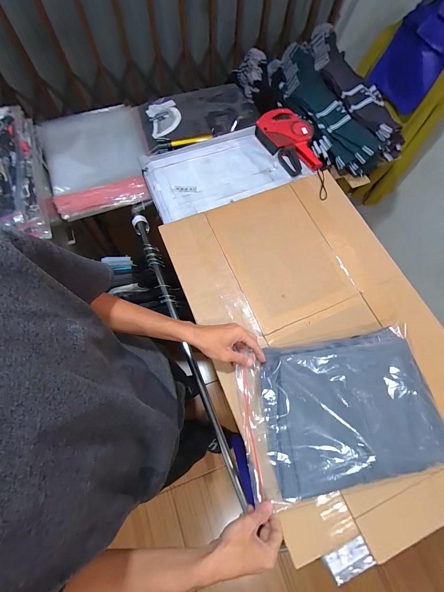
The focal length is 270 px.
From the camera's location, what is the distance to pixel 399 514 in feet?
1.597

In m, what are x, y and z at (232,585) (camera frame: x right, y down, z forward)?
(0.053, 1.443, 1.338)

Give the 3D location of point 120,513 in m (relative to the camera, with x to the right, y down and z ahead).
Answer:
(-0.130, 0.278, 0.345)

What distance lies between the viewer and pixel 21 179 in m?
0.633

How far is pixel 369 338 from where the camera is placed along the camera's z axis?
55.9 cm

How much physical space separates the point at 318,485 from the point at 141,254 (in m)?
1.018

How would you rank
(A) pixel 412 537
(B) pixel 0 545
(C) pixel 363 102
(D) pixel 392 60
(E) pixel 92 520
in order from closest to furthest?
1. (B) pixel 0 545
2. (E) pixel 92 520
3. (A) pixel 412 537
4. (C) pixel 363 102
5. (D) pixel 392 60

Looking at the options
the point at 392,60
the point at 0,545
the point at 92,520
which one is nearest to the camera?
the point at 0,545

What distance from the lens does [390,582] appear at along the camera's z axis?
1.206 meters

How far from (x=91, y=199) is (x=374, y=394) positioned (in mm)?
894

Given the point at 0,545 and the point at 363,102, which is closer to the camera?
the point at 0,545

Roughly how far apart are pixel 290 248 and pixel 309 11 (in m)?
2.157

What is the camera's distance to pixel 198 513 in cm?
126.3

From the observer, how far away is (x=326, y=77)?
3.341 ft

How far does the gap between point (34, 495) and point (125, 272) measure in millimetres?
810

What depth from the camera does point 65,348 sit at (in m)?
0.268

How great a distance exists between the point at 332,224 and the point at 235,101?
1.919ft

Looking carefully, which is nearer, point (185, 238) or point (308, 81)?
point (185, 238)

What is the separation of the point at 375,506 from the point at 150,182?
904 mm

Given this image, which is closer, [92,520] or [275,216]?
[92,520]

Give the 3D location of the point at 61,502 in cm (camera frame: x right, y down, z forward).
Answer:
(-13.3, 17.1, 22.3)

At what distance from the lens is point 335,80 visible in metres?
1.015

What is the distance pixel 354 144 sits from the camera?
91.6cm
